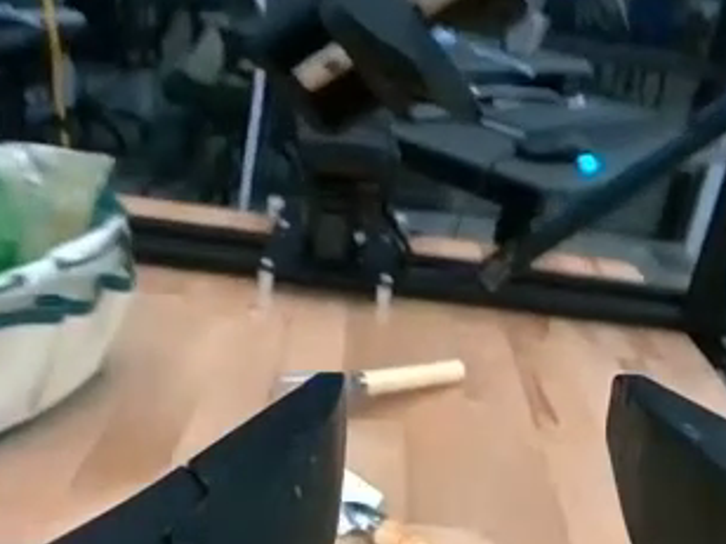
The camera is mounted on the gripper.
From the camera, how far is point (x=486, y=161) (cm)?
~102.4 cm
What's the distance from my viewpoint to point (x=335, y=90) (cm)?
~31.9 cm
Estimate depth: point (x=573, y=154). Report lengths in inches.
~40.6 in
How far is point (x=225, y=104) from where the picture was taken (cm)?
~278.0 cm
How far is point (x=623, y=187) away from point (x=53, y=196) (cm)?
~49.5 cm
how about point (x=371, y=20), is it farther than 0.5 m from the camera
no
